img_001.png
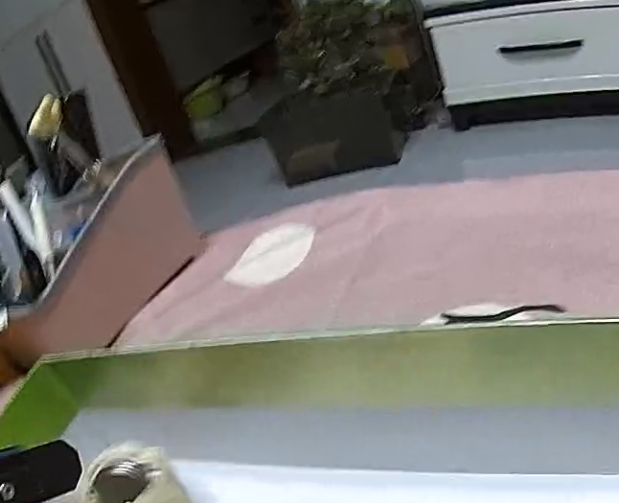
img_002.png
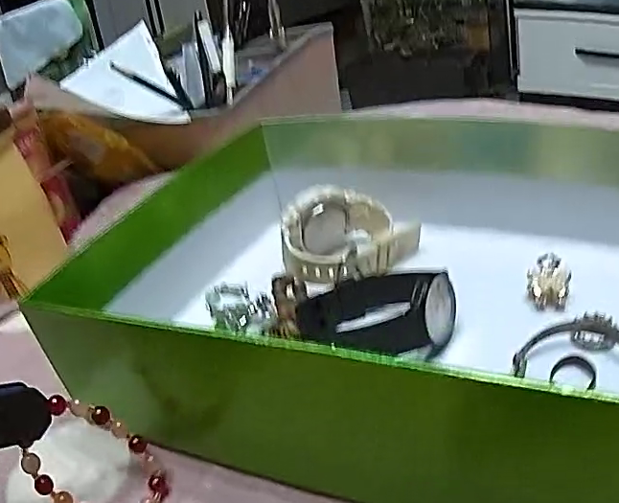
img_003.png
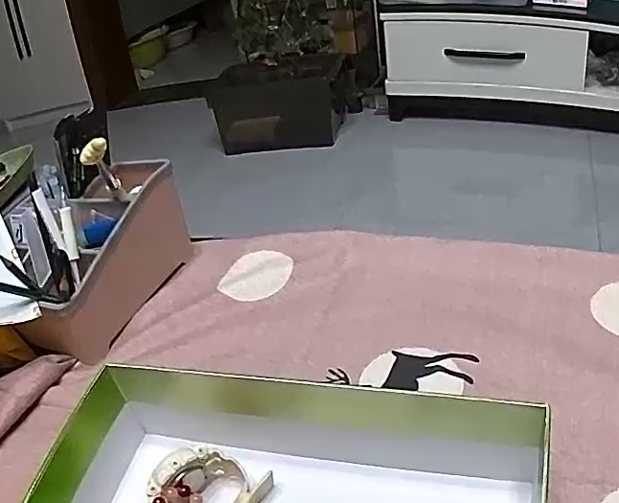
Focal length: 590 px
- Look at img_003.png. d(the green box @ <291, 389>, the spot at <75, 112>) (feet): 8.9
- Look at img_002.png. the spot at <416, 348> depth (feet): 0.8
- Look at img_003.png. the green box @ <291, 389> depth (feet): 1.1
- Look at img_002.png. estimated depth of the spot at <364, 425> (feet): 0.5
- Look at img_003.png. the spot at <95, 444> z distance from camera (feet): 1.1
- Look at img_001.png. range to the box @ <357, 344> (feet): 0.6
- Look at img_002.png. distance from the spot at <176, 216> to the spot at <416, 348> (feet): 0.5
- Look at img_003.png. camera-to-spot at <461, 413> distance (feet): 1.0
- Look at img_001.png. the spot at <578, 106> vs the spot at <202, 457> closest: spot at <202, 457>
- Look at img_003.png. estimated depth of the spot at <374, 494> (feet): 1.1
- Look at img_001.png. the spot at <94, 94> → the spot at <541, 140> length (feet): 6.6
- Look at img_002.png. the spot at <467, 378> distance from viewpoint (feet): 0.5
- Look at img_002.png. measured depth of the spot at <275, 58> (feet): 1.8
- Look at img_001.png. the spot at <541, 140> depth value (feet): 5.0
